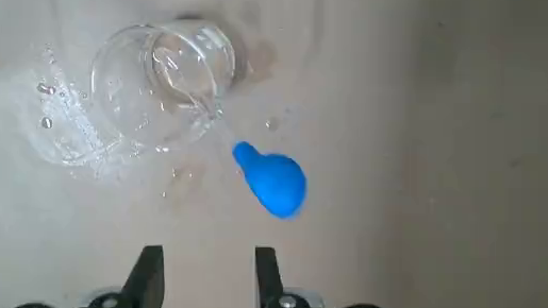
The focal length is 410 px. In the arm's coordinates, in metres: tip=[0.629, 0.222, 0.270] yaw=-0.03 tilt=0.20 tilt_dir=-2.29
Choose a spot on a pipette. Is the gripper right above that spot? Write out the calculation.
Pipette: at (270, 181)
Going straight down, the gripper lands at: (244, 158)
Error right in the image ≈ 0.020 m
Error up in the image ≈ 0.009 m, after correcting for the viewing angle (in raw pixels, the point is below the landing spot)
Image right, in the arm's axes = (cos(yaw), sin(yaw)) = (cos(-0.03), sin(-0.03)) = (1.000, -0.030)
Image up, in the arm's axes = (-sin(yaw), cos(yaw)) = (0.030, 1.000)
Move = error right * image right + error up * image up = 0.020 * (1.000, -0.030) + 0.009 * (0.030, 1.000) = (0.020, 0.008) m
Target = tip + move = (0.629, 0.222) + (0.020, 0.008) = (0.649, 0.230) m
Distance to move = sqrt(0.020^2 + 0.008^2) = 0.022 m
Lined up (within 0.02 m)? 0.022 >= 0.02, so no
